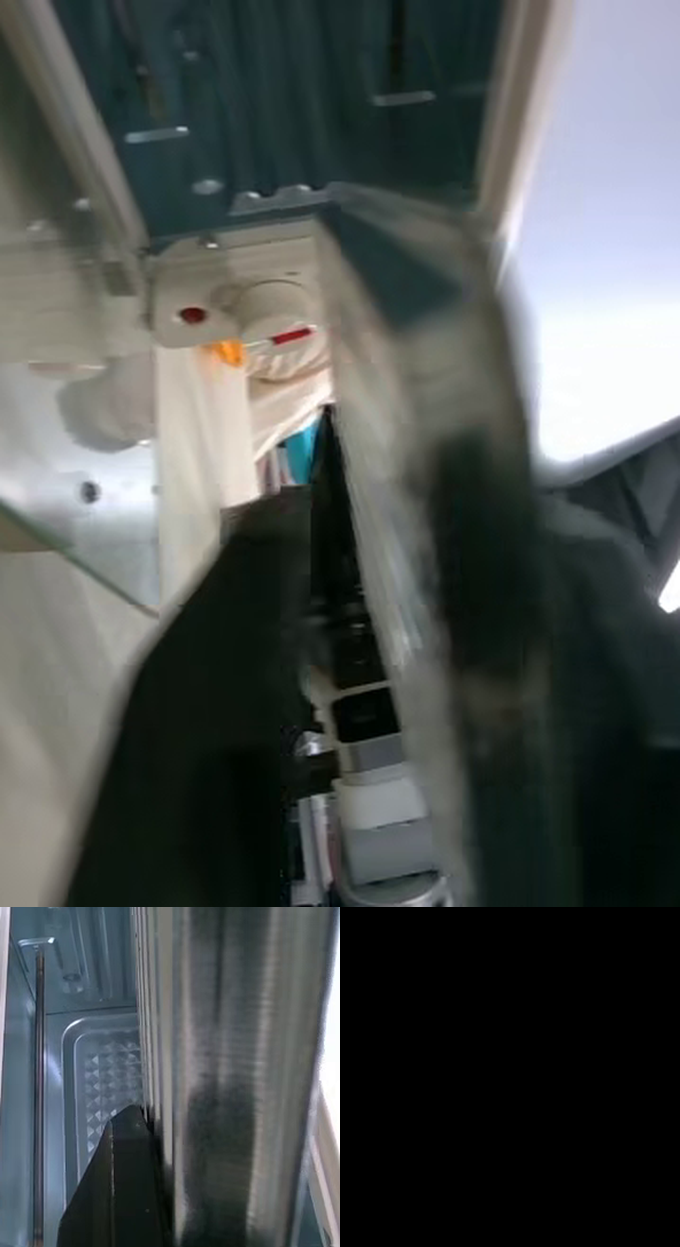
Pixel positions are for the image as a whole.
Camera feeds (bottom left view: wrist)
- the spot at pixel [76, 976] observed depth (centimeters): 47.1
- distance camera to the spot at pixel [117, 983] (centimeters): 49.9
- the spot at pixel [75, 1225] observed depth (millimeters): 63
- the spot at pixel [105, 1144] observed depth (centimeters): 7.4
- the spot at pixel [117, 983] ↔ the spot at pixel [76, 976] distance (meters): 0.049
